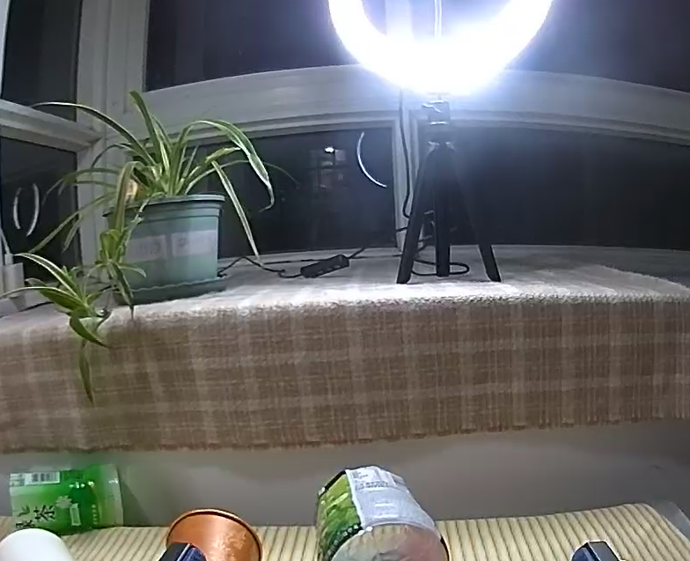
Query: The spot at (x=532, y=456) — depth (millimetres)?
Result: 469
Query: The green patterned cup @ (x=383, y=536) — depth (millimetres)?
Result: 291
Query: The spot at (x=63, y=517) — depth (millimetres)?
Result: 422
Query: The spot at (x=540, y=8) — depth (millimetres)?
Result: 482
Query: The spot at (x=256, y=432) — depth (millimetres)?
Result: 475
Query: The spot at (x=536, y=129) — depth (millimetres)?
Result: 1205
